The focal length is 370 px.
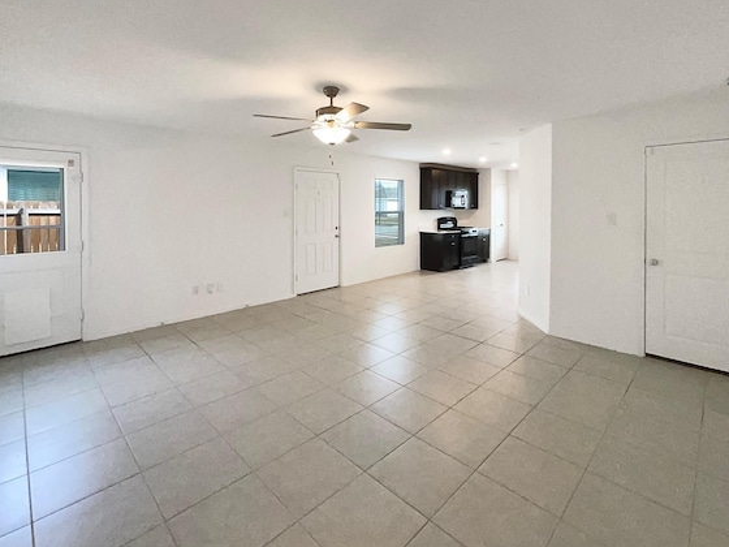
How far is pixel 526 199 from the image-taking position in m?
4.98

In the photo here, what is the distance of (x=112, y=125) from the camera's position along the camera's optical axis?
425 cm

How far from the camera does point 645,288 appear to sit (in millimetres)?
3711

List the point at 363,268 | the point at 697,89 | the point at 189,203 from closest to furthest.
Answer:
the point at 697,89, the point at 189,203, the point at 363,268

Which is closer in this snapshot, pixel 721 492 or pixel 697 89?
pixel 721 492

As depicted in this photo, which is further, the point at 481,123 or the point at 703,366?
the point at 481,123

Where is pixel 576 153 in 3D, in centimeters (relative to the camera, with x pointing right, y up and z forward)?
(230, 132, 402)

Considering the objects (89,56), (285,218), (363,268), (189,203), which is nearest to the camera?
(89,56)

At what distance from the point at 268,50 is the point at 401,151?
14.5 feet

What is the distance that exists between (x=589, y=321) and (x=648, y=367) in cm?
72

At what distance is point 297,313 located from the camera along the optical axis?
17.5 feet

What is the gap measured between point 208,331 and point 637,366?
4616mm

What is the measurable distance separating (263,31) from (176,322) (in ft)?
12.9

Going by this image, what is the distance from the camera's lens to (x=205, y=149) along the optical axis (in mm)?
4978

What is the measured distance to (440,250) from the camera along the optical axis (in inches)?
326

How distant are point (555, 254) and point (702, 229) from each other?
1272mm

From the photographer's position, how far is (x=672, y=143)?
3445 millimetres

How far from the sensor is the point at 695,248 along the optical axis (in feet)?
11.2

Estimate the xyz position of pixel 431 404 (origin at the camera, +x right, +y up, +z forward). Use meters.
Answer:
(0.51, -0.99, 2.84)

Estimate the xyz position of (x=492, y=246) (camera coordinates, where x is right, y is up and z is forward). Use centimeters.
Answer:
(335, 71, 969)

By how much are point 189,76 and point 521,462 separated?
11.6ft

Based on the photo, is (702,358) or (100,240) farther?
(100,240)

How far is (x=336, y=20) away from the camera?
201 cm
